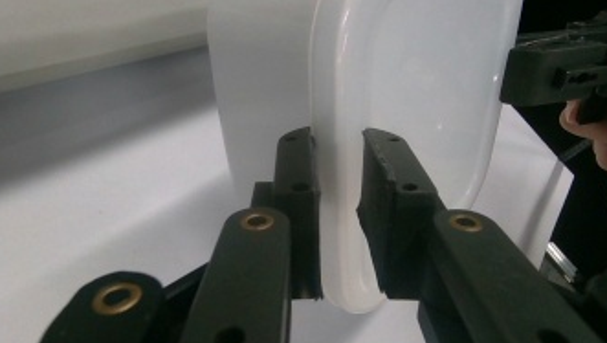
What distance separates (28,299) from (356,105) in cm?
14.9

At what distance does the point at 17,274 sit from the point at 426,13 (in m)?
0.186

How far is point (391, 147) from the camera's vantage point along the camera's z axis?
9.9 cm

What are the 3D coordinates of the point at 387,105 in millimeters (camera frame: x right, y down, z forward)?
(31, -24, 144)

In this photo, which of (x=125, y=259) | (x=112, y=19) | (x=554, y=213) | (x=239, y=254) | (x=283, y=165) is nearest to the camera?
(x=239, y=254)

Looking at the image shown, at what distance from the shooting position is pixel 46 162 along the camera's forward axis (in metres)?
0.186

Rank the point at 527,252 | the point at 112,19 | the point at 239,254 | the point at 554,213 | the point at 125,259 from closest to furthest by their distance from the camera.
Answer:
the point at 239,254, the point at 125,259, the point at 112,19, the point at 527,252, the point at 554,213

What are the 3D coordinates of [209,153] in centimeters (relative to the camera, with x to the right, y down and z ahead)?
(-5.5, -1.1, 23.5)

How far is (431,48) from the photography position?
5.99 inches

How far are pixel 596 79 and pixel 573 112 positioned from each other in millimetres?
51

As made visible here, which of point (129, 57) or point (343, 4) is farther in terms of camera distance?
point (129, 57)

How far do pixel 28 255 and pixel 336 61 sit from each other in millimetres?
150

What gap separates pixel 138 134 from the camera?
217 millimetres

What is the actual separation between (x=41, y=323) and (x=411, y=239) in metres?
0.152

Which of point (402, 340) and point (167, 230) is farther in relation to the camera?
point (402, 340)

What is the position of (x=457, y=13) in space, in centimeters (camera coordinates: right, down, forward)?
(6.0, -6.1, 15.2)

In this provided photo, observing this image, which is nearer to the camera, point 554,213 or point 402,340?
point 402,340

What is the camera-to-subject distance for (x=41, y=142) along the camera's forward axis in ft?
0.620

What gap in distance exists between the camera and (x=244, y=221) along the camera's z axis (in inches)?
2.95

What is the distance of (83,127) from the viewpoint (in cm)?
20.3

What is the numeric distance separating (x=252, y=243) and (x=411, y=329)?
0.213m

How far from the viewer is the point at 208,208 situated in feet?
0.712

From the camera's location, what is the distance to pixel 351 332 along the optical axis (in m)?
0.225
